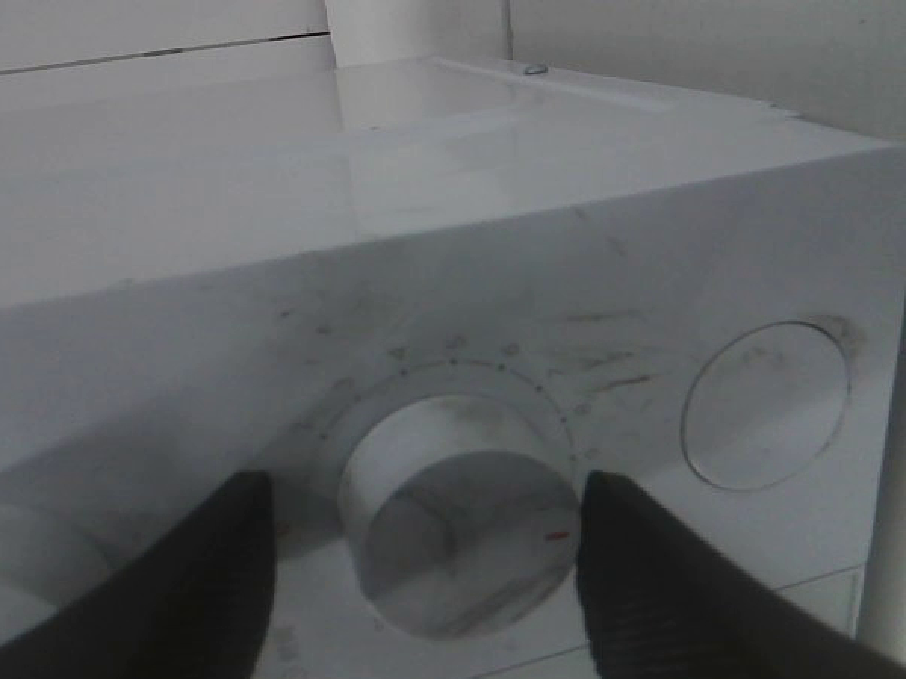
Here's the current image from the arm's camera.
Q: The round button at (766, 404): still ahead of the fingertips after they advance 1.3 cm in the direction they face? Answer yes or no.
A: Yes
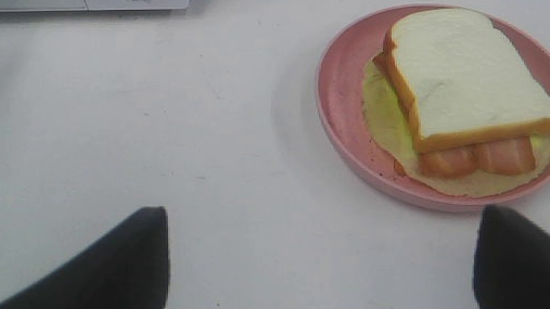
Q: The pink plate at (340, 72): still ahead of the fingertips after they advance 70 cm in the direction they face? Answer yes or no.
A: No
